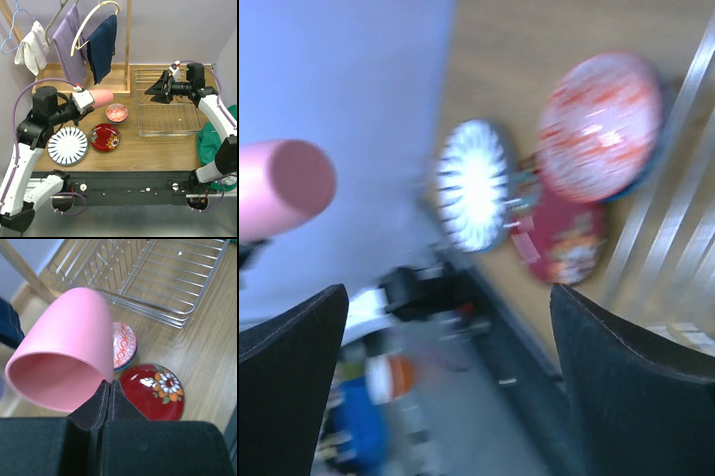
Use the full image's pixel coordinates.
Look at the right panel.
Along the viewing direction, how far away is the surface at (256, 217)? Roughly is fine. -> 269 millimeters
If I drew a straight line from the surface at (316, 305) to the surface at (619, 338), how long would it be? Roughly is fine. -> 87 millimeters
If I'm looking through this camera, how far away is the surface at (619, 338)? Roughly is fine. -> 91 millimeters
